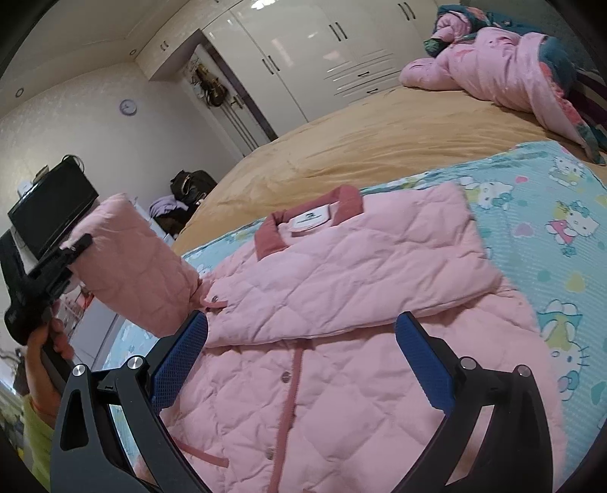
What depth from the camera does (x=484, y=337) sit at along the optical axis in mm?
153

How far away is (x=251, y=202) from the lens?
2.578 ft

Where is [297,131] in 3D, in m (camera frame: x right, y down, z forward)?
(-0.032, -0.816, 1.459)

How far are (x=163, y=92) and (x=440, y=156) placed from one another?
11.079 ft

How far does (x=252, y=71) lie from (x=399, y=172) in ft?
7.90

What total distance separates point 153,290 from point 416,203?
1.438ft

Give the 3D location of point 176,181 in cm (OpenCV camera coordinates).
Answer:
(-131.8, -71.4, 213.3)

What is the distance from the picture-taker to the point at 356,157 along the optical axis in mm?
634

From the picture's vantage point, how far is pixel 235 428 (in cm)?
21.0

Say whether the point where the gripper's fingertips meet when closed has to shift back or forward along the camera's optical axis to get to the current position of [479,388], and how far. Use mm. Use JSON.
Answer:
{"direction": "back", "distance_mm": 81}

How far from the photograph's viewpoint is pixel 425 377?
7.4 cm

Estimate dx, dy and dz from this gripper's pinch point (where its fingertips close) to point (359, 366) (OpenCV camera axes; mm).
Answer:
(57, 83, 81)

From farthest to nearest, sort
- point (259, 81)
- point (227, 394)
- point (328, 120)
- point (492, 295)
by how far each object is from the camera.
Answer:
point (259, 81), point (328, 120), point (227, 394), point (492, 295)

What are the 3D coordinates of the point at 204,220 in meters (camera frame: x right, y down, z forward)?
(-0.436, -0.129, 0.973)

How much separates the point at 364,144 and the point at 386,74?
6.294ft

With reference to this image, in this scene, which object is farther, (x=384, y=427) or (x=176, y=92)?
(x=176, y=92)

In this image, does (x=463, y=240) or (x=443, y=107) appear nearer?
(x=463, y=240)

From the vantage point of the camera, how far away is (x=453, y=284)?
19.7cm

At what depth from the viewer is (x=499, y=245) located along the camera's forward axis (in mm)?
226

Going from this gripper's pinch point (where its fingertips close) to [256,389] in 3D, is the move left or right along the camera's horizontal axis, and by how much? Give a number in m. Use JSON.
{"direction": "left", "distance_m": 0.058}

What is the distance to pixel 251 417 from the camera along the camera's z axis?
0.708 ft

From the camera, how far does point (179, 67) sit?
7.161 ft

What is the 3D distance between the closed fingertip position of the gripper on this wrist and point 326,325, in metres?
0.12

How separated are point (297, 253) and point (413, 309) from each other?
0.19 meters

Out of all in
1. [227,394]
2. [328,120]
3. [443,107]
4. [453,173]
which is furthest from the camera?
[328,120]

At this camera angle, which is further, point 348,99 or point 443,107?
point 348,99

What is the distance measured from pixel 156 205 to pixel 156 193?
429 millimetres
